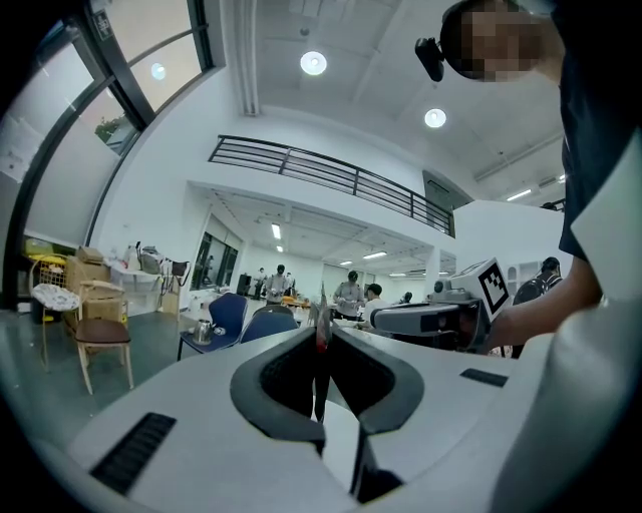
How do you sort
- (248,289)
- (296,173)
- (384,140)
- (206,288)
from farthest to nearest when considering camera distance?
(248,289), (206,288), (384,140), (296,173)

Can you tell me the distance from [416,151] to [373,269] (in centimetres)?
509.3

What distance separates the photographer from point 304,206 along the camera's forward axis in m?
2.964

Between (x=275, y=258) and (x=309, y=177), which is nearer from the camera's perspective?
(x=309, y=177)

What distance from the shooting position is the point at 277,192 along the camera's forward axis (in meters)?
2.742

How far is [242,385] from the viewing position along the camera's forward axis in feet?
0.209

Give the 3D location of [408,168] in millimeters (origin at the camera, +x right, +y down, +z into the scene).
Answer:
(2849, -2800, 4164)

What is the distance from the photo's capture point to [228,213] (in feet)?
15.418

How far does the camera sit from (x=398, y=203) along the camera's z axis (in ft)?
11.939

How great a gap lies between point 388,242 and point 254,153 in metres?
4.548

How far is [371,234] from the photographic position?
414.3 cm

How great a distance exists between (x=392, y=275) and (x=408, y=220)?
4.243 m

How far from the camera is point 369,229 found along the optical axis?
3.852 metres

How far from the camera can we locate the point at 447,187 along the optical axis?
5.645 meters

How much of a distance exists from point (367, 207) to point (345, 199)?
514 millimetres

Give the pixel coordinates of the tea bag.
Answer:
(322, 319)

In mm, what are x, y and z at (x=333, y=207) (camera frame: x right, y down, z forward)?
(237, -924, 2932)

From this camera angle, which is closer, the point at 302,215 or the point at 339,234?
the point at 302,215
